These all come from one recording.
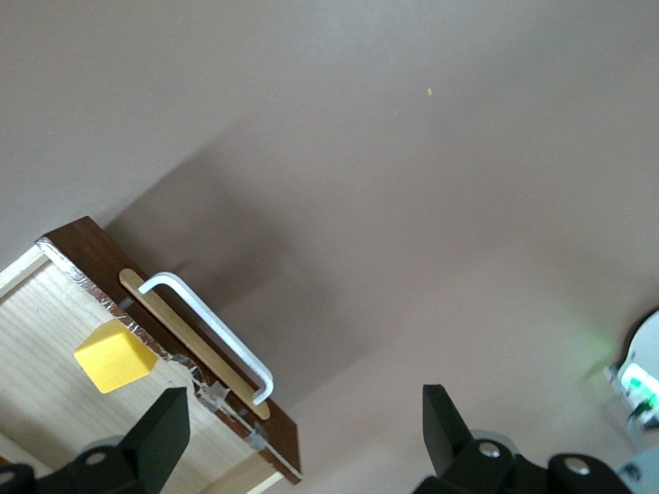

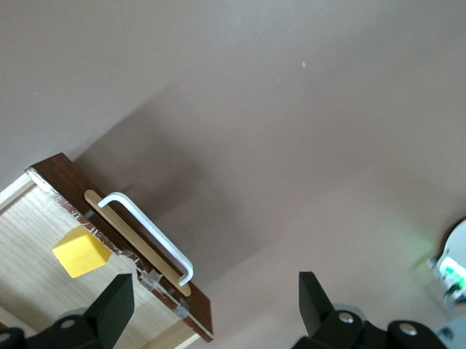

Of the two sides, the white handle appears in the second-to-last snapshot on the left.
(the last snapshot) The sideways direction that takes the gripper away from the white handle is right.
